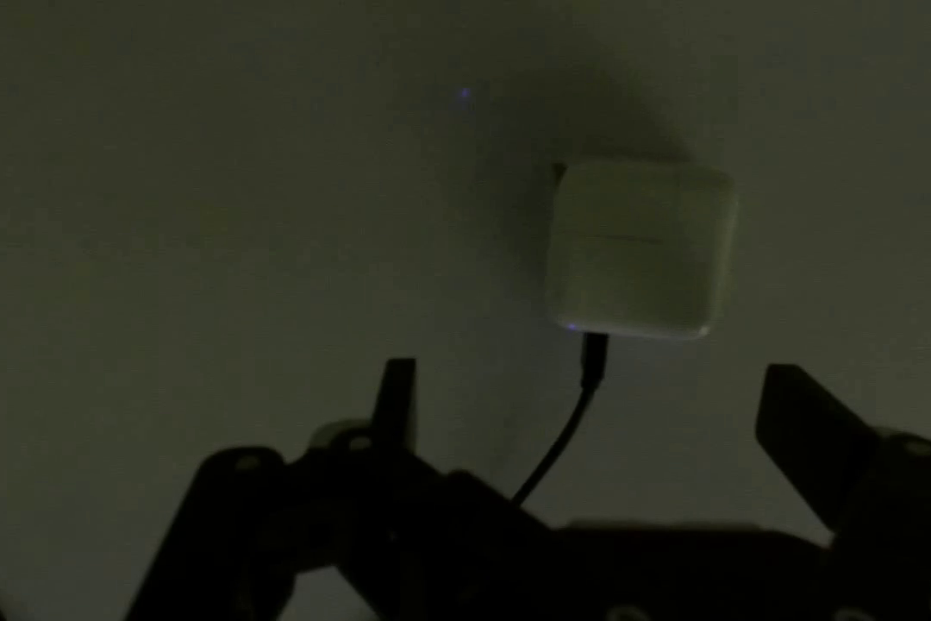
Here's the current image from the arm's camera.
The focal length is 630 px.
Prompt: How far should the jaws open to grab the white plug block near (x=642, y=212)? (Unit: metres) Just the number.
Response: 0.044

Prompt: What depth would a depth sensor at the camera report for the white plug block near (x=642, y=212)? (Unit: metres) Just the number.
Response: 0.156

